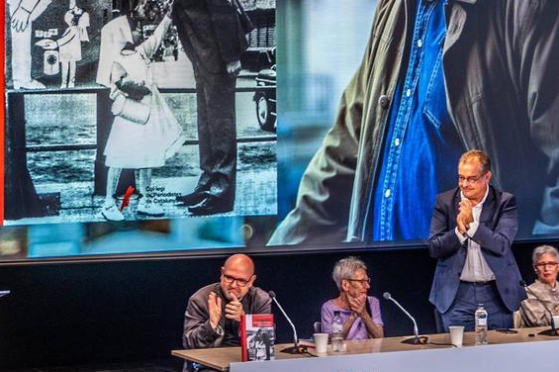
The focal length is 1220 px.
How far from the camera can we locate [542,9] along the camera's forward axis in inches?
280

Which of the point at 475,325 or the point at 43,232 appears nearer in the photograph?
the point at 475,325

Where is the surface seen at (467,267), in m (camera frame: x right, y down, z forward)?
(0.84, 0.37, 5.46)

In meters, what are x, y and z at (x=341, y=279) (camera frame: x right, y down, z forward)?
(0.27, 0.40, 5.21)

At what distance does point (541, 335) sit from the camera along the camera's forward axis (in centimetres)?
508

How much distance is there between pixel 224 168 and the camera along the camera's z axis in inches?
254

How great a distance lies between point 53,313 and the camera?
655 cm

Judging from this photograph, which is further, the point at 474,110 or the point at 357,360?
the point at 474,110

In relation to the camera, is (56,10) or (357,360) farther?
(56,10)

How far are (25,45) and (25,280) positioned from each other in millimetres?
1277

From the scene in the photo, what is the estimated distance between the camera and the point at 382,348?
4.78 m

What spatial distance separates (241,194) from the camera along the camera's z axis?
650cm

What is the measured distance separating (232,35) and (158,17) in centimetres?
41

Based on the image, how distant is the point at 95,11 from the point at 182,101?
0.64m

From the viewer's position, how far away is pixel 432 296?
18.3ft

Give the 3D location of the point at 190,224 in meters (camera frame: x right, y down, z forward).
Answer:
(-0.47, 0.20, 6.40)

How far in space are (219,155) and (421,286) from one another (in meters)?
1.55

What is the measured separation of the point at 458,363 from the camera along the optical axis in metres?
4.76

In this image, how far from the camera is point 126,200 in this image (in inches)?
247

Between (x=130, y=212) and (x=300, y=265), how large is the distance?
1.15m

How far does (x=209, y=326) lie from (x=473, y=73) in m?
2.65
